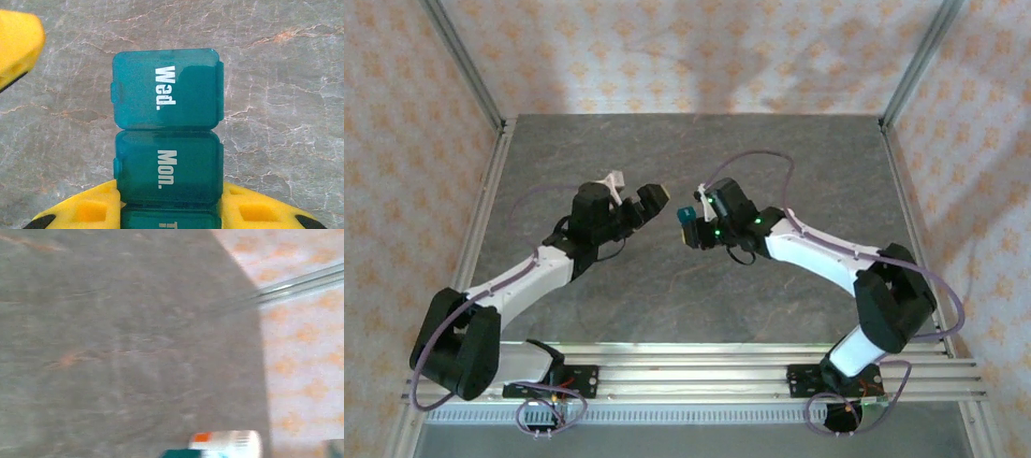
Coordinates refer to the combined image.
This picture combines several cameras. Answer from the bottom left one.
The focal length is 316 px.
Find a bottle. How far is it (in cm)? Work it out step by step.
Location: (226, 448)
Edge pixels: (189, 448), (262, 448)
Span in pixels = 262 - 189 = 73 px
True span: about 9.3 cm
Depth = focal length * true span / span in pixels = 316 * 9.3 / 73 = 40.3 cm
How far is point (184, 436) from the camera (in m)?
0.411
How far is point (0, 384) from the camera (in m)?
0.224
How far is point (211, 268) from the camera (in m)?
0.578
